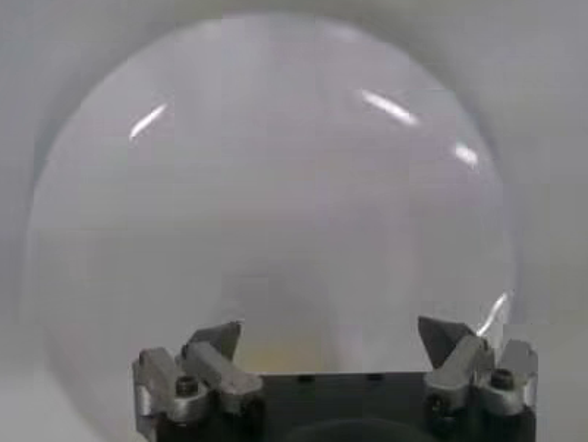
| plate (x, y) | x=273, y=198 |
